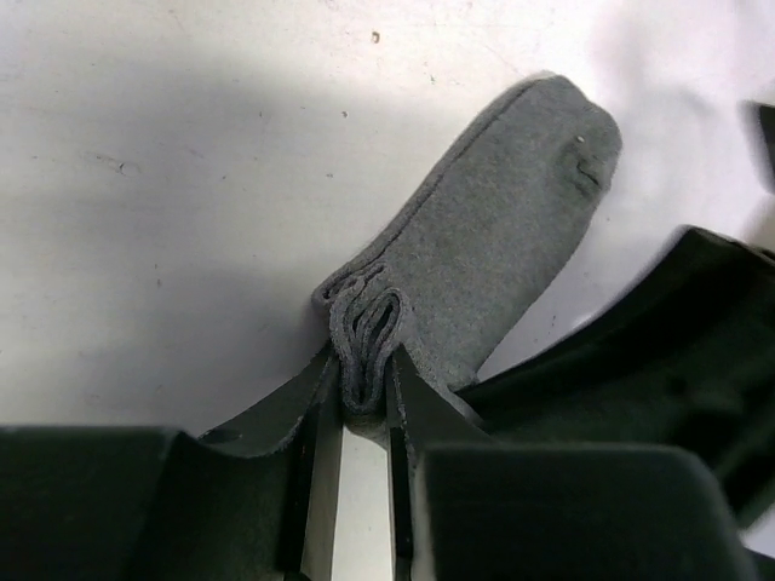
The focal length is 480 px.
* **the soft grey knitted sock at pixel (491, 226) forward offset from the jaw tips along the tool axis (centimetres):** 5.3
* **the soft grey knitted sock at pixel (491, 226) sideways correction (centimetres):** right 4.5
